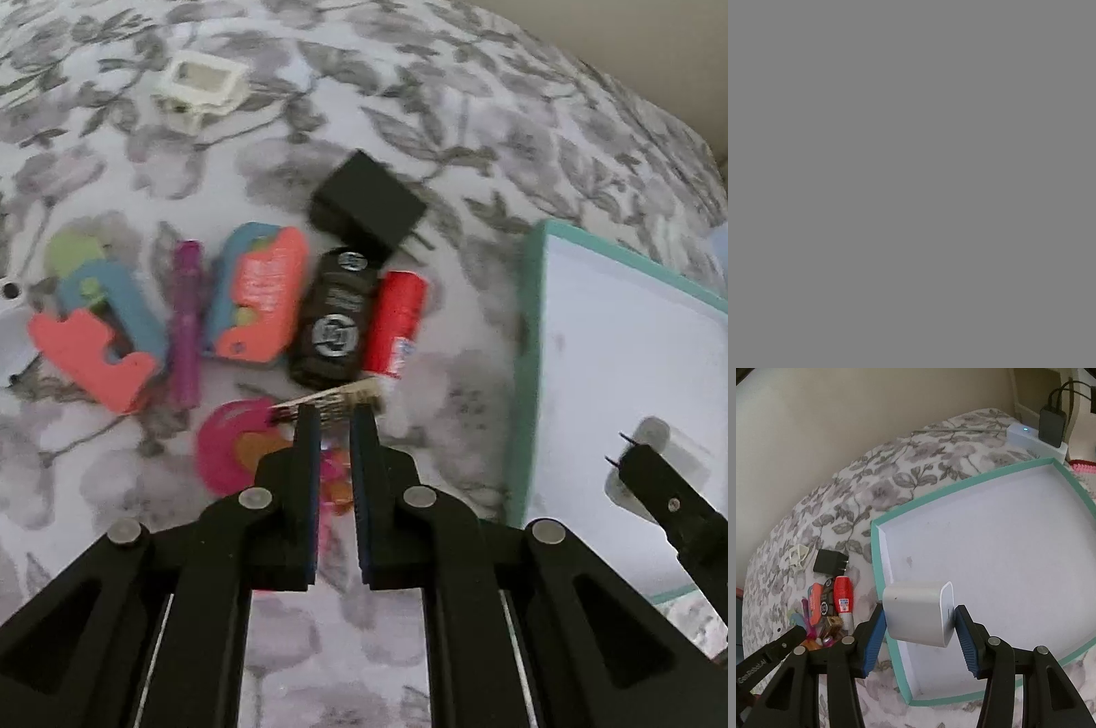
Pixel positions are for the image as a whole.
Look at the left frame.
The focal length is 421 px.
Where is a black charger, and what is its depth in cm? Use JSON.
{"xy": [369, 209], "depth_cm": 20.6}
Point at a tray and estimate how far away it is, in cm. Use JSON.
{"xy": [526, 352], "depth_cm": 20.5}
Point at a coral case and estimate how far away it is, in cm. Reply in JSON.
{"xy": [257, 298], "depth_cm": 18.9}
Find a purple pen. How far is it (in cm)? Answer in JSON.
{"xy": [186, 332], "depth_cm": 18.5}
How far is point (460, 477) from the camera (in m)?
0.197
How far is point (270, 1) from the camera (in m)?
0.289
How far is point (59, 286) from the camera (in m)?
0.180
